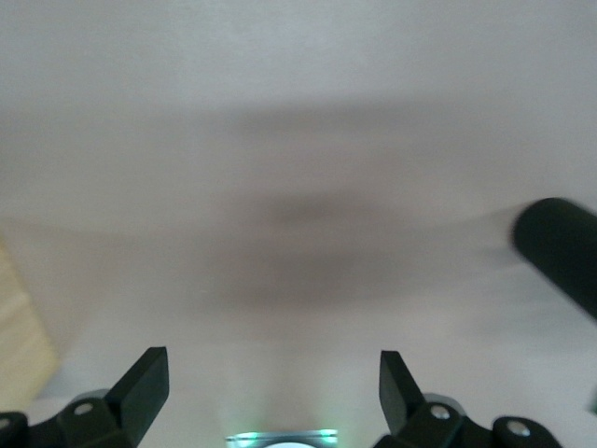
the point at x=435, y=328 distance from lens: 56.1cm
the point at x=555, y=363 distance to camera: 59.8cm
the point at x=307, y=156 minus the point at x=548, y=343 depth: -13.2cm
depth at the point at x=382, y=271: 51.7cm
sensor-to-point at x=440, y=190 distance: 47.0cm
